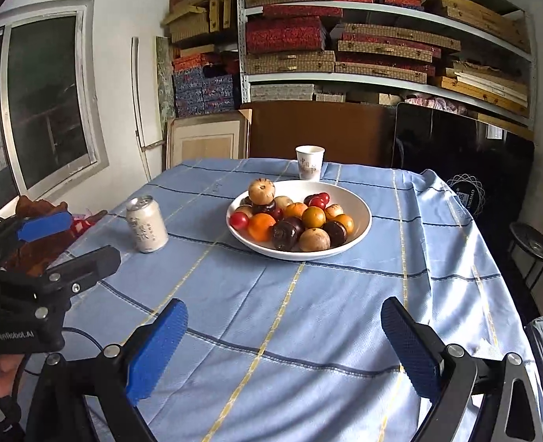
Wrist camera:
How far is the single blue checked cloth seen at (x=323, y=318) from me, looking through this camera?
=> 10.7 in.
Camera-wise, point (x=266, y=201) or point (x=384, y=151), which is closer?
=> Point (x=266, y=201).
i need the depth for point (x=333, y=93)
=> 51.1 in.
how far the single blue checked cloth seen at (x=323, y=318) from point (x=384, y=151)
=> 49.1 in.
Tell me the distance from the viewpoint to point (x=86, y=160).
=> 45.3 in.
